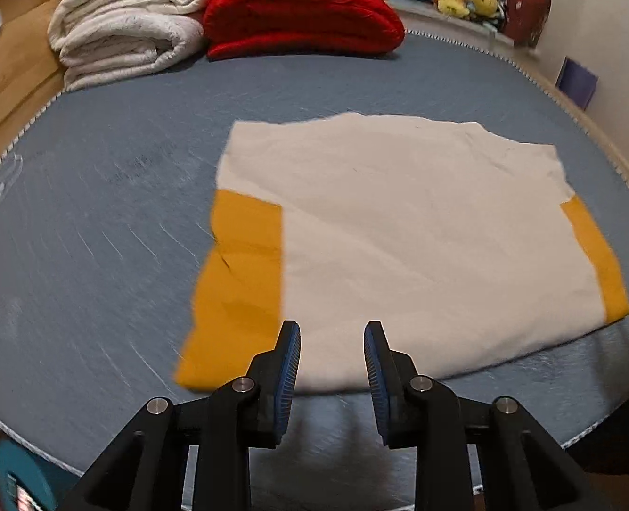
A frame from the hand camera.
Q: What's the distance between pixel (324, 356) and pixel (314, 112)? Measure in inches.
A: about 16.2 in
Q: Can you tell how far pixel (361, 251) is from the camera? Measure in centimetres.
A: about 27.3 cm
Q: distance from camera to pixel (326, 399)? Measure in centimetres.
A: about 21.3 cm
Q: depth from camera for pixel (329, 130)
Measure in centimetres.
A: about 37.9 cm
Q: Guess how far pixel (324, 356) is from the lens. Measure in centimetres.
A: about 21.7 cm
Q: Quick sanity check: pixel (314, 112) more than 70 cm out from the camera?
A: no
